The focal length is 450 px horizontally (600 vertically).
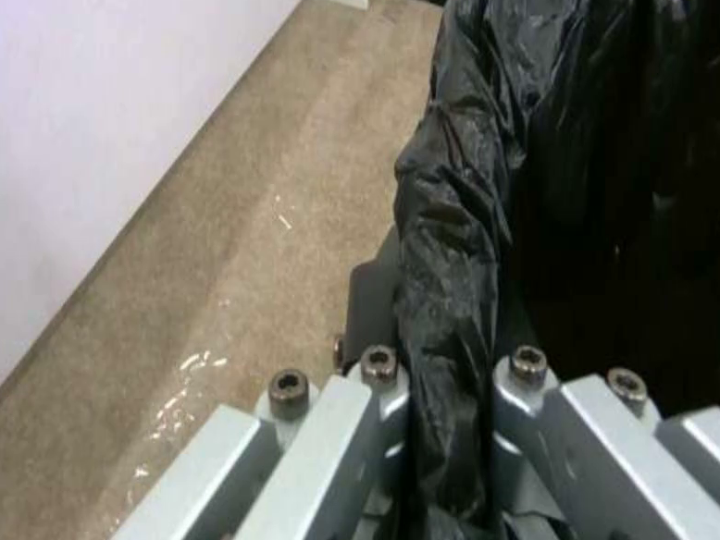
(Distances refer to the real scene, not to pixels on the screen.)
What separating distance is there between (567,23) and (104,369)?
0.551m

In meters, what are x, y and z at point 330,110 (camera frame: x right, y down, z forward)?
(-0.051, -0.220, 0.834)

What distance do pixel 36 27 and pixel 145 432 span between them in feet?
1.040

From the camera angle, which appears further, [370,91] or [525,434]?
[370,91]

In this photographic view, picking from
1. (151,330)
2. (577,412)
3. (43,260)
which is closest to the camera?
(577,412)

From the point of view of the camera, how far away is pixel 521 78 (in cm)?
13.7

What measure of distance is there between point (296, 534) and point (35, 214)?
0.537 metres

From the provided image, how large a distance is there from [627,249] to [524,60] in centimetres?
9.6

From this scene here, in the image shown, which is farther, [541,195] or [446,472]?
[541,195]

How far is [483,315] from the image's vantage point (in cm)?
10.2

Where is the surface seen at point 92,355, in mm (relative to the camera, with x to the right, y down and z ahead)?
(-309, 74, 543)

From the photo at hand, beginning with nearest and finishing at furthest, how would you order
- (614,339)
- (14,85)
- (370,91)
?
(614,339)
(14,85)
(370,91)

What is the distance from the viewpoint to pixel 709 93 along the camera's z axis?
0.163m

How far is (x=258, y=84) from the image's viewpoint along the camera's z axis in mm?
858

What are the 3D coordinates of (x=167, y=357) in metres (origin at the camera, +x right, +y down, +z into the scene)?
(-0.225, 0.077, 0.550)

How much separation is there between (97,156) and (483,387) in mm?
573

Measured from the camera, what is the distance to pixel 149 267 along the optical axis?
0.615 meters

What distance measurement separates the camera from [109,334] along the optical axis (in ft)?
1.836

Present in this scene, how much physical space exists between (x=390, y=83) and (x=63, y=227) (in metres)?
0.599

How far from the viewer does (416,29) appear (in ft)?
3.373

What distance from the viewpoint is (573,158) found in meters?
0.168

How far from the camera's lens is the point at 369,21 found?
3.370ft
